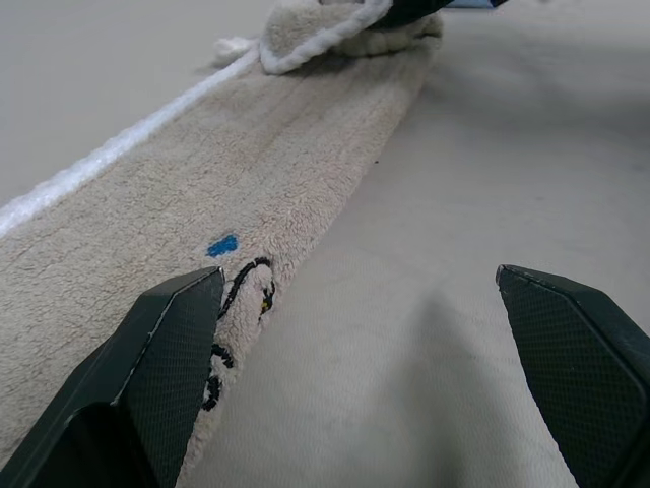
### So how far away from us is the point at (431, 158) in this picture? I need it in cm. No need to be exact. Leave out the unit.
18

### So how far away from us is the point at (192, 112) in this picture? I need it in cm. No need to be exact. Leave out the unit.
18

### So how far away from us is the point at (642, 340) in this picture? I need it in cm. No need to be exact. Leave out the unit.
6

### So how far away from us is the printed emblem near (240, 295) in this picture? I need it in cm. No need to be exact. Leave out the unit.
11

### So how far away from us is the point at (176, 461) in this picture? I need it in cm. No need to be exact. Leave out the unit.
7

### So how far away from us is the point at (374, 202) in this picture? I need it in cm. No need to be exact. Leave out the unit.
15

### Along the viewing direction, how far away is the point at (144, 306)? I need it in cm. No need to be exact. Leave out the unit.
7

